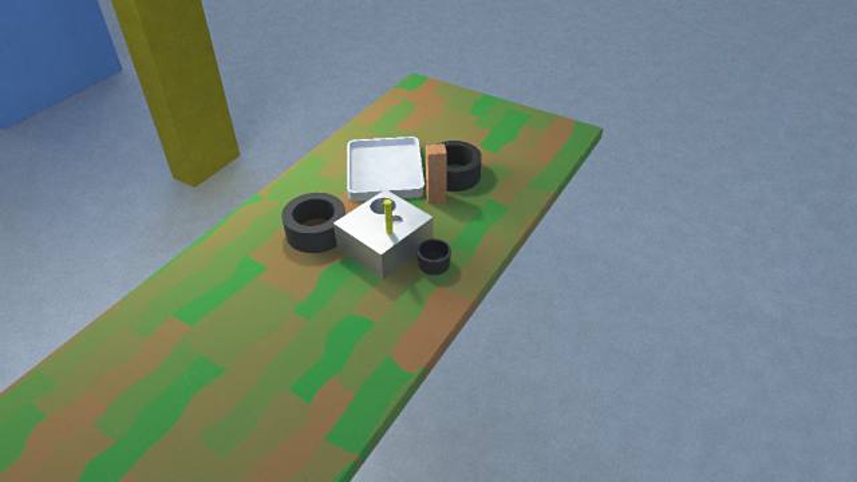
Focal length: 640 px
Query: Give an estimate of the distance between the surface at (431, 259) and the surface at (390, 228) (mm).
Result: 95
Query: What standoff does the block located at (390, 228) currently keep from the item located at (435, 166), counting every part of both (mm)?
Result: 74
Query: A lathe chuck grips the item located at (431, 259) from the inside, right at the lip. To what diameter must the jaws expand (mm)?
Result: 50
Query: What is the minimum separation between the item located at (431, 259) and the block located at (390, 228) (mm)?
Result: 10
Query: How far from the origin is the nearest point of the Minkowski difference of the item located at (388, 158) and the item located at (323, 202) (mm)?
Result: 50
